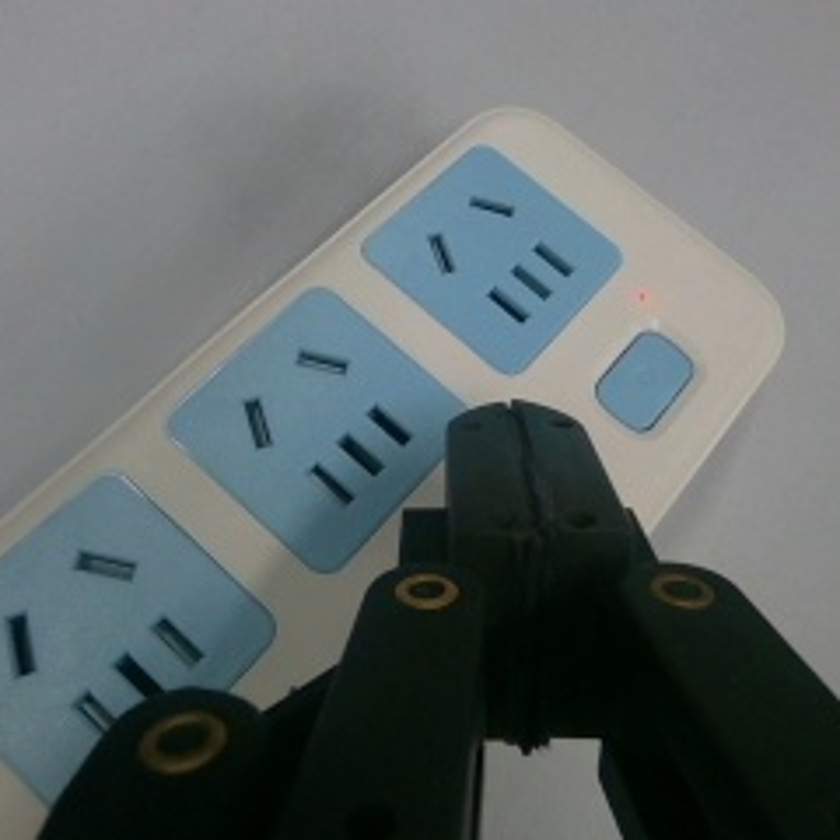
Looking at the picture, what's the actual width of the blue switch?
11 mm or so.

